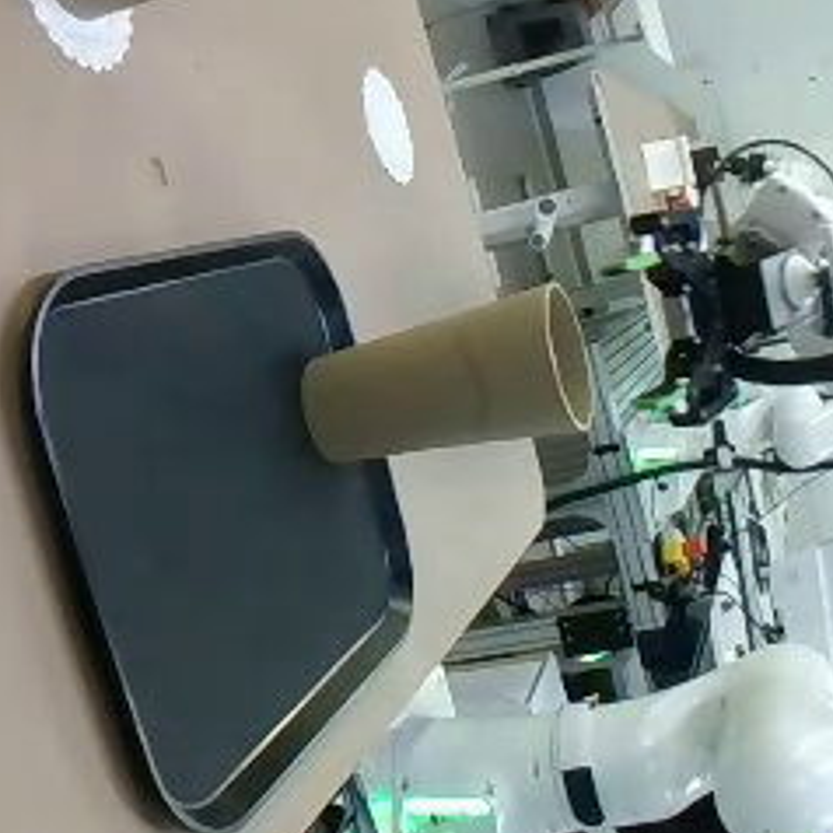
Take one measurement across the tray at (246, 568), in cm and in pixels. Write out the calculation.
Actual size ≈ 26.2 cm
Edge pixels: (154, 260), (293, 762)
Size in pixels = √((293 − 154)² + (762 − 260)²) = 521 px
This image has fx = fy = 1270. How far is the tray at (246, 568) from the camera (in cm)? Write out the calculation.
Distance = focal length × actual size ÷ size in pixels = 1270 × 26.2 ÷ 521 = 63.9 cm
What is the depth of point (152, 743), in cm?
53.4
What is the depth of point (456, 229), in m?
1.106
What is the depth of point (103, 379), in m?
0.559
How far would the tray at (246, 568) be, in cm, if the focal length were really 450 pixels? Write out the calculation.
Distance = focal length × actual size ÷ size in pixels = 450 × 26.2 ÷ 521 = 22.6 cm
